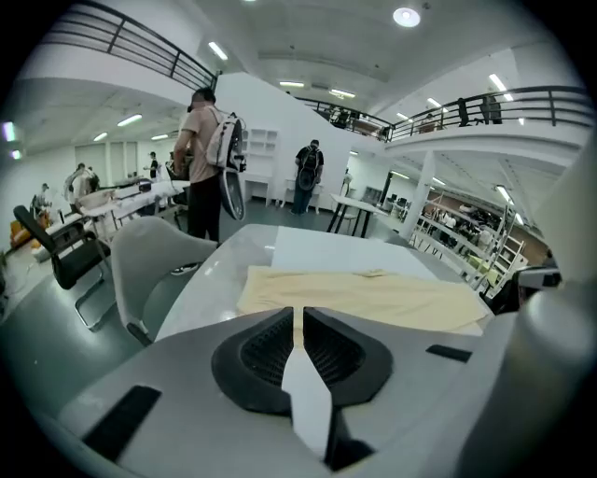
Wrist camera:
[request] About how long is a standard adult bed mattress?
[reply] About 2 metres
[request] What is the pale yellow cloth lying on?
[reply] The pale yellow cloth is lying on a table.
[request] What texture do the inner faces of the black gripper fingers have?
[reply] Ridged, with fine ribs
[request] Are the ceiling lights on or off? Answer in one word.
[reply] On
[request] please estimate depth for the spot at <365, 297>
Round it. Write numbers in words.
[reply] Thirty-five centimetres
